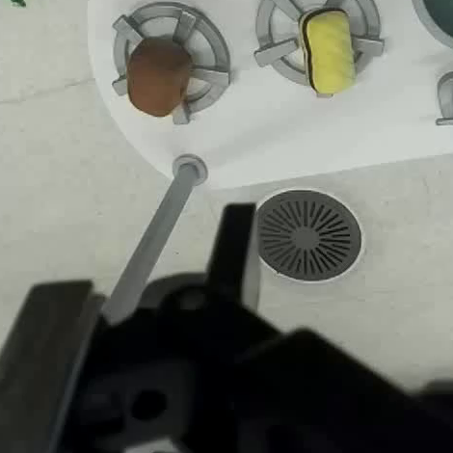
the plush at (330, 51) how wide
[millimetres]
48 millimetres
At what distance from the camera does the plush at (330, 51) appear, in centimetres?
67.9 centimetres
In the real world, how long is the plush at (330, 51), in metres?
0.082 metres
